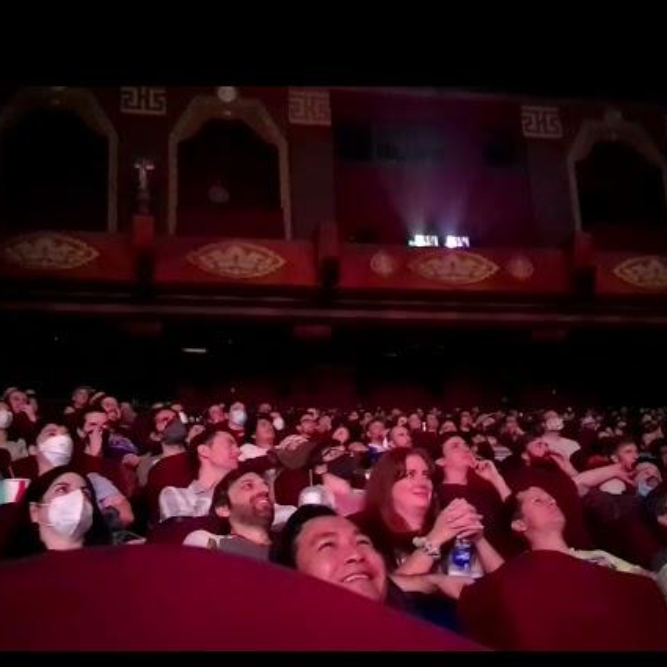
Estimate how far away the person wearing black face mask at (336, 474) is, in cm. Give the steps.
Edge pixels: (329, 442), (345, 515)
Real size ~ 28.1 cm
Apparent size = sqrt((345 - 329)**2 + (515 - 442)**2) = 75 px
Focal length ~ 710 px
Distance from the camera = focal length * real size / apparent size = 710 * 28.1 / 75 = 266.0 cm
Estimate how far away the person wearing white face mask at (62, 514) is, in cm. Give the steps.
Edge pixels: (66, 466), (66, 551)
Real size ~ 21.9 cm
Apparent size = 551 - 466 = 85 px
Distance from the camera = focal length * real size / apparent size = 710 * 21.9 / 85 = 182.9 cm
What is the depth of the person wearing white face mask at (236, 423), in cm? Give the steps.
Edge pixels: (243, 402), (236, 439)
Real size ~ 24.6 cm
Apparent size = sqrt((243 - 236)**2 + (439 - 402)**2) = 38 px
Distance from the camera = focal length * real size / apparent size = 710 * 24.6 / 38 = 459.6 cm
